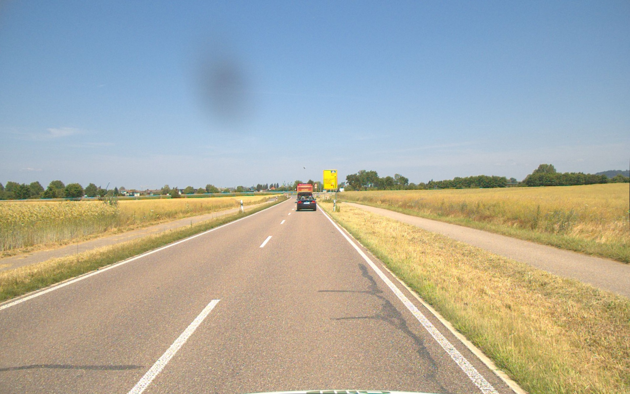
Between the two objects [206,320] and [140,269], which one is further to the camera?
[140,269]

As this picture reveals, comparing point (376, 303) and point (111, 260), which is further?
point (111, 260)

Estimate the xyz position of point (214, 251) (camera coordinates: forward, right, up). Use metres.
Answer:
(14.38, -2.86, -1.51)

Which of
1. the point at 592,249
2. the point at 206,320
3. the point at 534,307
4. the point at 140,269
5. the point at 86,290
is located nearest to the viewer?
the point at 206,320

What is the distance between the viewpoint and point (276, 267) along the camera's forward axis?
11.0 metres

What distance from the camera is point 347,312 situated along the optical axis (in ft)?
22.4

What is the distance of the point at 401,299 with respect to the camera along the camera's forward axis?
7859 millimetres

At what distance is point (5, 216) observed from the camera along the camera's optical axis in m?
19.7

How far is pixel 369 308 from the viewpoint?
7096 millimetres

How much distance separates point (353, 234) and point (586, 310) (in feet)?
41.7

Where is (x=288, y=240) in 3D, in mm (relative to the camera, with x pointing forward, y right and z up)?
(17307, -1037, -1466)

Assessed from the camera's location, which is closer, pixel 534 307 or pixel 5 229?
pixel 534 307

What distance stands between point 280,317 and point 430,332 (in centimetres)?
185

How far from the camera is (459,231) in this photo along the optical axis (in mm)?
23036

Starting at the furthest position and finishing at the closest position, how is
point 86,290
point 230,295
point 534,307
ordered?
point 86,290 > point 230,295 > point 534,307

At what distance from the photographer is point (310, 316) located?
21.9 feet

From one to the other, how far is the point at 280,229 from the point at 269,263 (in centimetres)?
1105

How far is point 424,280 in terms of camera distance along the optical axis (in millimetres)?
9110

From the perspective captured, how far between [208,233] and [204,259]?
8.77m

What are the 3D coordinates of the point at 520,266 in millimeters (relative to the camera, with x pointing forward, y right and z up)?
(12066, 4560, -1568)

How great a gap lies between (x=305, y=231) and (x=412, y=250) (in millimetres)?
7848

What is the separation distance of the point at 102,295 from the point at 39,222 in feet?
52.2

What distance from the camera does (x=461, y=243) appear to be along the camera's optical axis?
1697 centimetres
